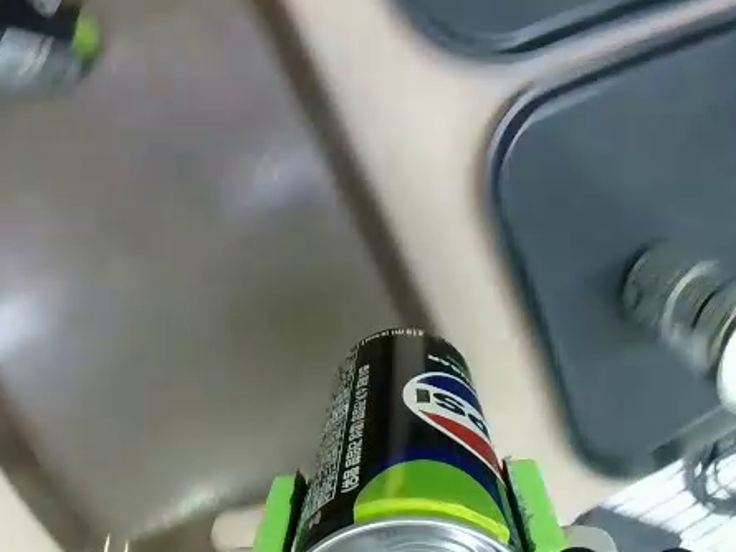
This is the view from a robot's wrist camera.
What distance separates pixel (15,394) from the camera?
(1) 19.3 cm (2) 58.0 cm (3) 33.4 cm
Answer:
3
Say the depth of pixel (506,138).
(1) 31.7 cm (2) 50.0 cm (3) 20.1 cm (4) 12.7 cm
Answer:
1
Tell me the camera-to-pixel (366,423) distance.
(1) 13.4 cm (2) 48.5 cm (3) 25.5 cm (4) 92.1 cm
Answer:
1
